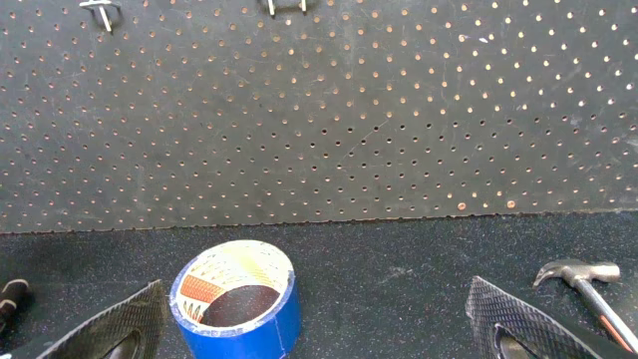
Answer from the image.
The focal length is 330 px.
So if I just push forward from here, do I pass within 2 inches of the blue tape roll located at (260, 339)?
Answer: no
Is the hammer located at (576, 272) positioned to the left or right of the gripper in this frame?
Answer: For the hammer located at (576, 272), it's right.
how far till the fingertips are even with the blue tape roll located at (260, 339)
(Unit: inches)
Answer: It's 2.8 inches.
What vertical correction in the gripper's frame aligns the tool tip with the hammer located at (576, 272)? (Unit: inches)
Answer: The TCP, moving up or down in the end effector's frame to center on the hammer located at (576, 272), needs to go 4.7 inches down.
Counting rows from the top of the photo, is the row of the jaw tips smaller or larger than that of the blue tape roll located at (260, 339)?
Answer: The row number is smaller for the jaw tips.
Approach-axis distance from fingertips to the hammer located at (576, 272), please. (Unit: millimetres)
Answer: About 133 millimetres, forward only.
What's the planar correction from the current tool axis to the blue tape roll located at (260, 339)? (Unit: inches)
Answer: It's 1.6 inches left and 5.0 inches down in the gripper's frame.
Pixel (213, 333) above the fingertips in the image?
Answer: No.
